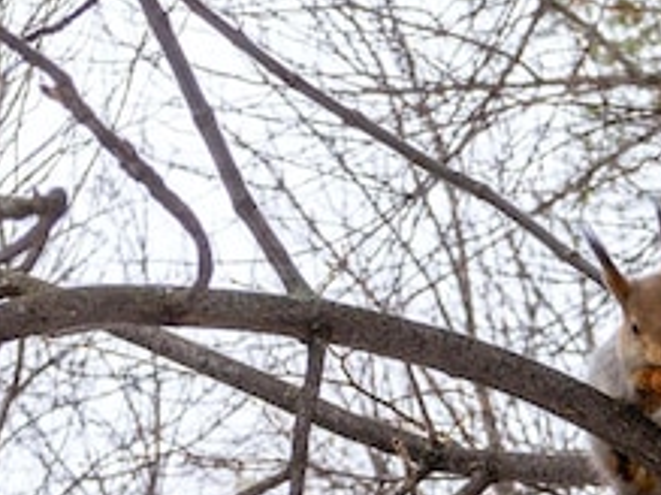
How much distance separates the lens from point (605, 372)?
341cm

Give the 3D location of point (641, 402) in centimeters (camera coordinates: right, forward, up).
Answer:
(46, 324, -23)

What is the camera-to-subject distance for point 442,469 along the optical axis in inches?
118

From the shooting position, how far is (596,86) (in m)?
6.23

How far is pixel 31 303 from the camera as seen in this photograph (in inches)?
91.5

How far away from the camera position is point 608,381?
3378 millimetres

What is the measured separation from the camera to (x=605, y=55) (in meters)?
6.72

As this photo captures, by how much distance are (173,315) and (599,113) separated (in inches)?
148

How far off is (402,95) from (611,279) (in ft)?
8.69

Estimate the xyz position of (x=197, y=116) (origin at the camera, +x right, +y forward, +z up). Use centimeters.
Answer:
(-14, 237, 14)

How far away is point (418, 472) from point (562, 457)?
0.35 m

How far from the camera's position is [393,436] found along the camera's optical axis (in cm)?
300

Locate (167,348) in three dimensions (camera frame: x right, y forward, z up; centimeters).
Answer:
(-22, 300, -14)

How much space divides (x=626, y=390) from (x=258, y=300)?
3.18 feet

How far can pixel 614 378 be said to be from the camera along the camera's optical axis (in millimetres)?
3354

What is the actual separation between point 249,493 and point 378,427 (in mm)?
205

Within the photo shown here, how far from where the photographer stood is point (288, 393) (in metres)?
3.01
